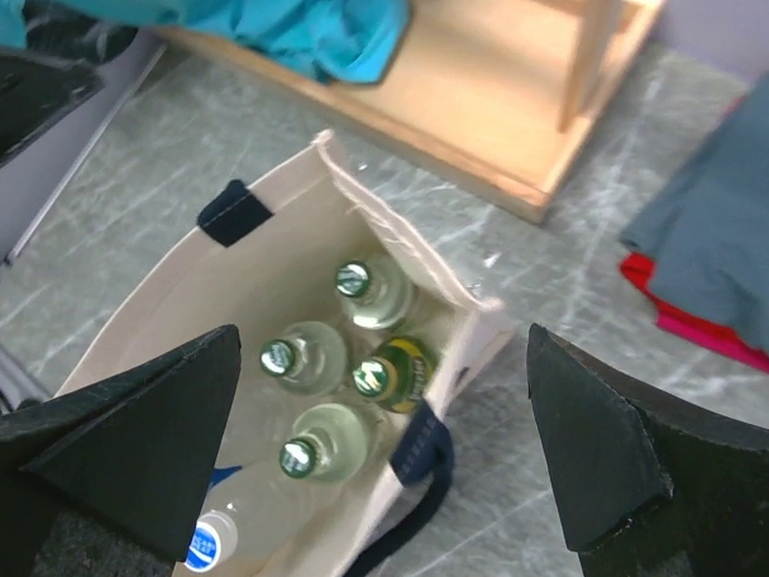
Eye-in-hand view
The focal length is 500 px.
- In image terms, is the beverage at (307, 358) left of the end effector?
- Yes
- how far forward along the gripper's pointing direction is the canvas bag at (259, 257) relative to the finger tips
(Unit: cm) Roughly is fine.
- Looks like 15 cm.
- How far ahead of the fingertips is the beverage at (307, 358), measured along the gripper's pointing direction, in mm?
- 114 mm.
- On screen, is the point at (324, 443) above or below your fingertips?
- The point at (324, 443) appears below the fingertips in the image.
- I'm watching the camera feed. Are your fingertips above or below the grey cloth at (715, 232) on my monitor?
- In the picture, the fingertips are below the grey cloth at (715, 232).
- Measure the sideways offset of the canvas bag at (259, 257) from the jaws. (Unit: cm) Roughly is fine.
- From here, 9 cm to the left.
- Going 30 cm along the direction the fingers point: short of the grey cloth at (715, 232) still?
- No
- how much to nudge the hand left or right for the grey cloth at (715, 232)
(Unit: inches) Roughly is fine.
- 11 in to the right to line up with the grey cloth at (715, 232).
